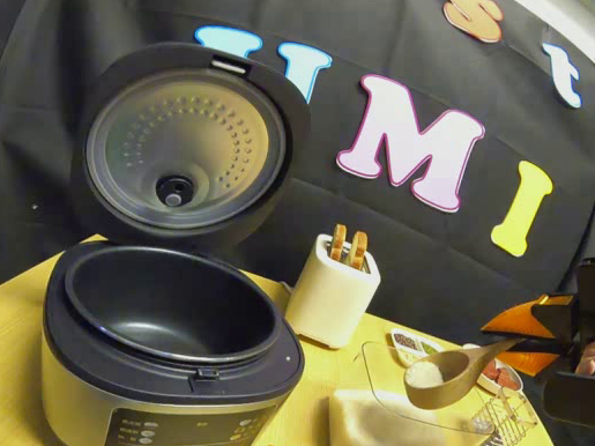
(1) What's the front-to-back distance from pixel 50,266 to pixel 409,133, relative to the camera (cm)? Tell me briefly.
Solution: Looks like 35.1 cm.
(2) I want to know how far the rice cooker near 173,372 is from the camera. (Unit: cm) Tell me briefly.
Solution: About 21.9 cm from the camera.
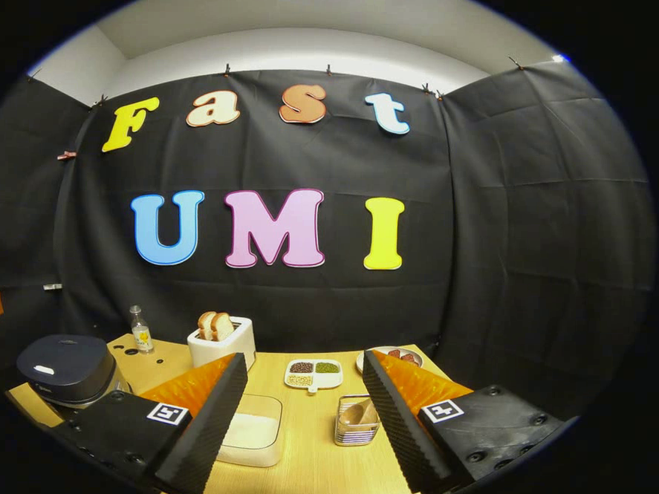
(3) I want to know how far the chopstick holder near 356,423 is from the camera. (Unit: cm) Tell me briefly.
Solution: About 30.2 cm from the camera.
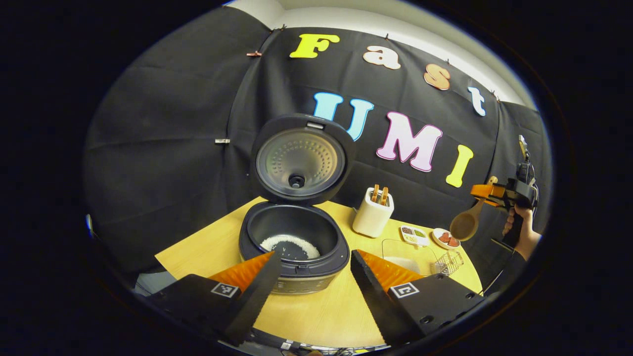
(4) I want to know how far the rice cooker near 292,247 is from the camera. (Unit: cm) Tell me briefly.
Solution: About 38.7 cm from the camera.
